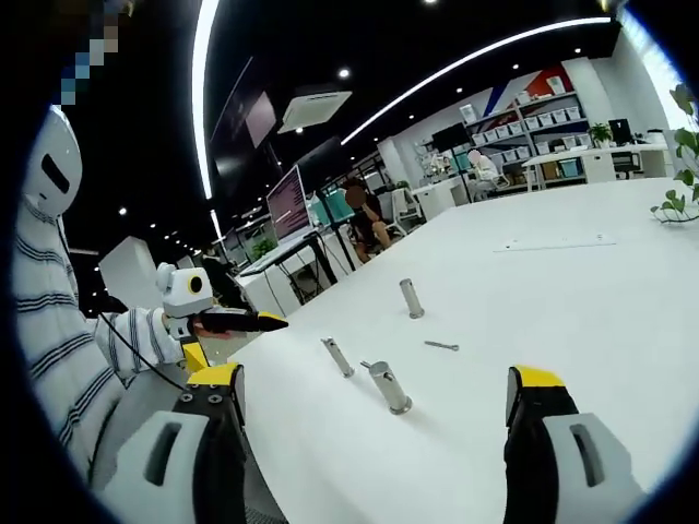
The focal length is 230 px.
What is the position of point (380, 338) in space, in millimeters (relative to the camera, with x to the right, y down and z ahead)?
(26, 113, 355)

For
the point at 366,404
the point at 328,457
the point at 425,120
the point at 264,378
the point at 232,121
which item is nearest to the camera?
the point at 328,457

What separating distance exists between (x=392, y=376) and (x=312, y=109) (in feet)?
11.344

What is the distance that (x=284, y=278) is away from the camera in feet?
6.361

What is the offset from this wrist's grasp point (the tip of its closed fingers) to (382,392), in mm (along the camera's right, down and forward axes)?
(14, 60, 76)

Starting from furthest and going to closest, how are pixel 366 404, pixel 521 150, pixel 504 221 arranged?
1. pixel 521 150
2. pixel 504 221
3. pixel 366 404

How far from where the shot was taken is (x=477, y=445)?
0.132m

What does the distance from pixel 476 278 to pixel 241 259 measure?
4877mm

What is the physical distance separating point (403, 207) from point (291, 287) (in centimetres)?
214.3

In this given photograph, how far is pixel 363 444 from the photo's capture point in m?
0.181

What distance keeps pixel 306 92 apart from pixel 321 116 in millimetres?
755

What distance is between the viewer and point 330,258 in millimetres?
2243

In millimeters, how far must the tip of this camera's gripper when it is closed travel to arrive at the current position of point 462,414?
124

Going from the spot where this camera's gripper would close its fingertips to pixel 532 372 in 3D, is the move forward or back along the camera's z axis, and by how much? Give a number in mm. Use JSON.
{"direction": "back", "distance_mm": 25}

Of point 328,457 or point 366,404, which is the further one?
point 366,404

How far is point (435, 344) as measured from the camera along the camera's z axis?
0.283 metres

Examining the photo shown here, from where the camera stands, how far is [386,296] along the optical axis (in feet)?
1.614

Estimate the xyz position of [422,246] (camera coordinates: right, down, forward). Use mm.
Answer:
(185, -69, 725)

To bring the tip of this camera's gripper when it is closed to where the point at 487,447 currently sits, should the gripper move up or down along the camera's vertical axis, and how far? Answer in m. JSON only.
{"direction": "down", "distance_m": 0.085}

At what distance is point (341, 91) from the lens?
244.3 centimetres

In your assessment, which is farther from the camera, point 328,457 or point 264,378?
point 264,378

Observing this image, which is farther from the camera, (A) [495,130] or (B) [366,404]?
(A) [495,130]

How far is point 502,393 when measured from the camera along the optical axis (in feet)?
0.550

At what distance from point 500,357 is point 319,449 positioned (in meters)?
0.222

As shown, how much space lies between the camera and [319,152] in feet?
5.976

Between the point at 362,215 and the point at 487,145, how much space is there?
399.3 cm

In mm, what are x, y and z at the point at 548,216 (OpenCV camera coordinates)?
(510, -141, 480)
